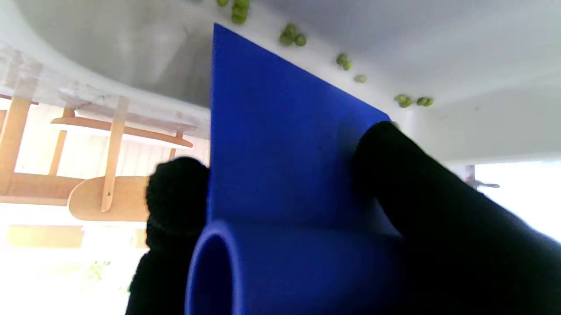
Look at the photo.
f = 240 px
The Euclidean distance from the spot at x=385, y=73 to the blade at x=272, y=131 measures 9.1 cm.
The Euclidean distance from the spot at x=497, y=113 to the spot at x=33, y=292 measures 37.9 cm.
The Euclidean distance from the spot at x=453, y=64 to the spot at x=282, y=132 measures 10.2 cm.
The Euclidean distance from the spot at x=321, y=67 to the spot at x=207, y=43 measures 5.6 cm.
